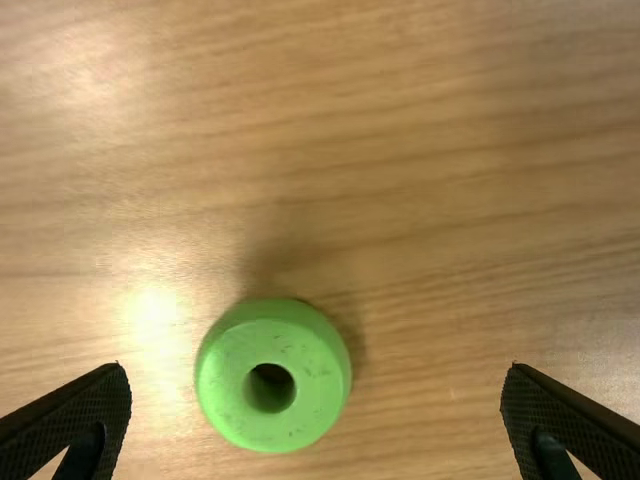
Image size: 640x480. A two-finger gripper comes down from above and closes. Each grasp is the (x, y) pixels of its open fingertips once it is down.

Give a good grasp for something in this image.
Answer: [[172, 338], [375, 389]]

